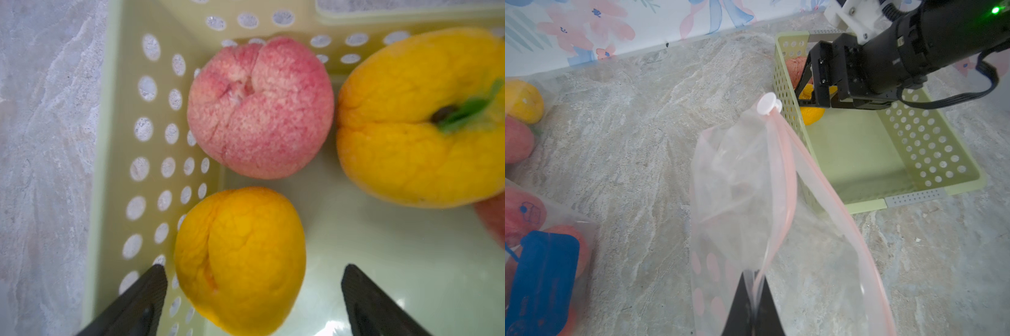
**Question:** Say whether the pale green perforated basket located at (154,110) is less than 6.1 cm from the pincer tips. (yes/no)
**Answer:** no

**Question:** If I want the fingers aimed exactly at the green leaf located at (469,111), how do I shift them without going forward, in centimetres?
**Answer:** right by 6.6 cm and up by 7.2 cm

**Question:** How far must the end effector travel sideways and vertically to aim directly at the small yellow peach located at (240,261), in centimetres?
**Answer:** left by 0.7 cm and up by 1.6 cm

